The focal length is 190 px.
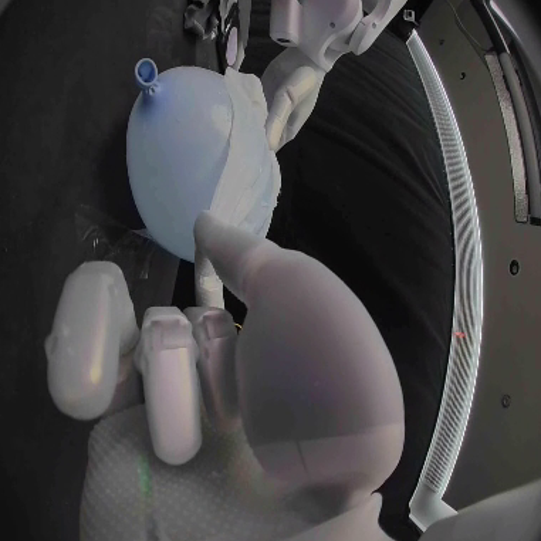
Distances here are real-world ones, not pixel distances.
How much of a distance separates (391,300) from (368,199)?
17.42 inches

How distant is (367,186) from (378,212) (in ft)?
0.410

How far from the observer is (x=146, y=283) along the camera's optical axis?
25.9 centimetres

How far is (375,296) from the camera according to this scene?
35.76 inches

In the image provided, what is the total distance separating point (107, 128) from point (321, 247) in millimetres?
827

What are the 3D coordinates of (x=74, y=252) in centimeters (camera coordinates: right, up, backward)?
(-16.6, 1.7, -11.0)

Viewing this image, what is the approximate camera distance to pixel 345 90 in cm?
100.8

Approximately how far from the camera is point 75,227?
108 millimetres

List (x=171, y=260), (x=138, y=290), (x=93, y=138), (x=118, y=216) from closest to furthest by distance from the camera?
(x=93, y=138) → (x=118, y=216) → (x=138, y=290) → (x=171, y=260)

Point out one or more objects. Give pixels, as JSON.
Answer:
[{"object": "mask", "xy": [252, 162]}]

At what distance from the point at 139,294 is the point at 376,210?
3.588 feet

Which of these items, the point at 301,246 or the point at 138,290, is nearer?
the point at 138,290

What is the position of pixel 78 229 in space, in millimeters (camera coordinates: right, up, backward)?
(-162, 33, -111)

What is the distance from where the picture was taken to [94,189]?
0.121 metres

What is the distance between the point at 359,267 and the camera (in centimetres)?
89.7

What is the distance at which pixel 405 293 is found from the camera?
3.169ft

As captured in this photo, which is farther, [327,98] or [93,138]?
[327,98]

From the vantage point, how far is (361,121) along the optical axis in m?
1.000
